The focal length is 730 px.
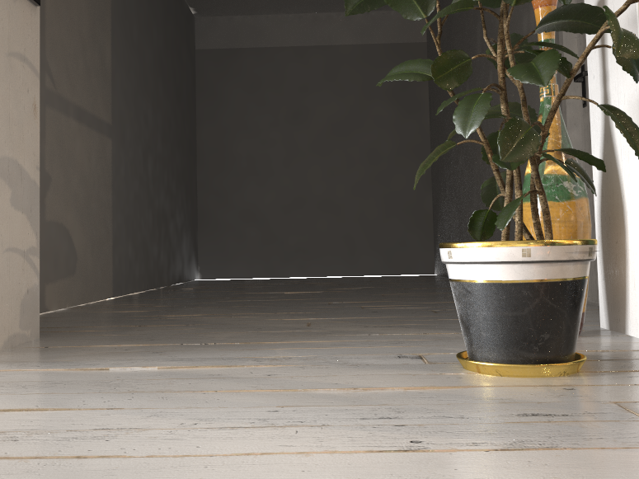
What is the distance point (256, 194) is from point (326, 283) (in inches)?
79.0

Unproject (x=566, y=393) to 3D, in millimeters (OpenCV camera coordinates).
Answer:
(475, 296, 1428)

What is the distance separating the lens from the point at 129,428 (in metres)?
1.21

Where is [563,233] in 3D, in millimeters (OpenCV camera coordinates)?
(740, -18, 2230)

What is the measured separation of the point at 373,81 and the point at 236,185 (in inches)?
76.5

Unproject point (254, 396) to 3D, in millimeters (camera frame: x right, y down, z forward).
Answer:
(-130, 310, 1463)

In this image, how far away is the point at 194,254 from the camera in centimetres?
794

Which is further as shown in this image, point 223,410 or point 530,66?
point 530,66

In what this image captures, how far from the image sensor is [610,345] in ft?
6.84

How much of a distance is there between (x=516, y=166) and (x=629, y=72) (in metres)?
0.36

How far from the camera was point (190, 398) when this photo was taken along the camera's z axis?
1451 millimetres

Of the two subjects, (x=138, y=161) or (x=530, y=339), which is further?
(x=138, y=161)

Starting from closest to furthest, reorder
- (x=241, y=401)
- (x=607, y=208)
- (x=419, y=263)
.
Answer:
1. (x=241, y=401)
2. (x=607, y=208)
3. (x=419, y=263)

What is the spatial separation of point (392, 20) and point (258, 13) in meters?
1.52

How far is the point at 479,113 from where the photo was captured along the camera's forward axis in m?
1.61

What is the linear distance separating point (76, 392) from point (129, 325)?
4.78 ft

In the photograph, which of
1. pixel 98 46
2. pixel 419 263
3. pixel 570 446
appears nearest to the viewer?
pixel 570 446

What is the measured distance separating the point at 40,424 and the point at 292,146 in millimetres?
7075

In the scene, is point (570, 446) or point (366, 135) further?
point (366, 135)

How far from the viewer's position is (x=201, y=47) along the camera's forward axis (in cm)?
822

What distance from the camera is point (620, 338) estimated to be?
223 cm

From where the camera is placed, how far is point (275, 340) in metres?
2.36

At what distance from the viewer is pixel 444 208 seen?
729 centimetres
